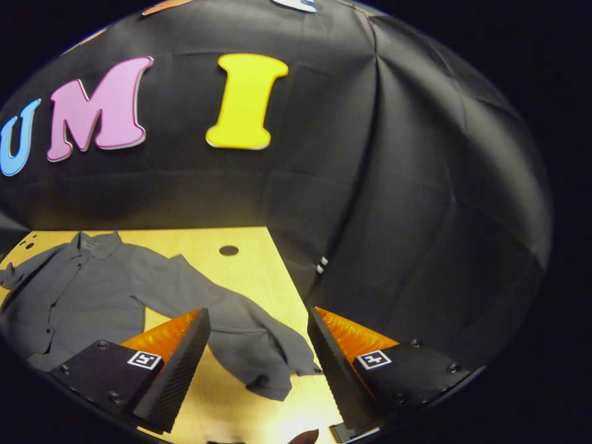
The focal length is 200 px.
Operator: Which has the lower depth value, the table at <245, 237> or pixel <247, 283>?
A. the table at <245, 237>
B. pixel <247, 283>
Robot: B
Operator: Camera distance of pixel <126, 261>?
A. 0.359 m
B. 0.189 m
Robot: A
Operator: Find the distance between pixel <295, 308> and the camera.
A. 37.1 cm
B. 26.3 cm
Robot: A
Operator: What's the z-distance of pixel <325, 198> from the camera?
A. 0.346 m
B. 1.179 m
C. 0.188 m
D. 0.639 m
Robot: D
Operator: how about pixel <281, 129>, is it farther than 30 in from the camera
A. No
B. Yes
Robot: A
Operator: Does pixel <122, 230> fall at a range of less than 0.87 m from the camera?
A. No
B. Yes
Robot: B
